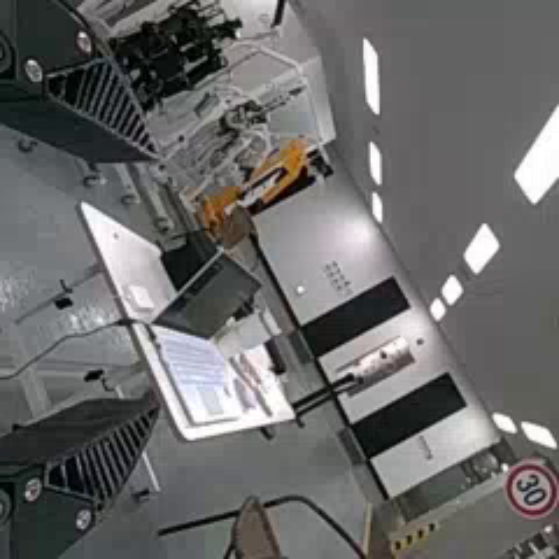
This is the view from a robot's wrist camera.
Estimate the round sign's real width, not how big it looks in the image. No need to be exact.
Answer:
0.5 m
From the camera, how far is the round sign? No need to be exact.
Answer:
4.3 m
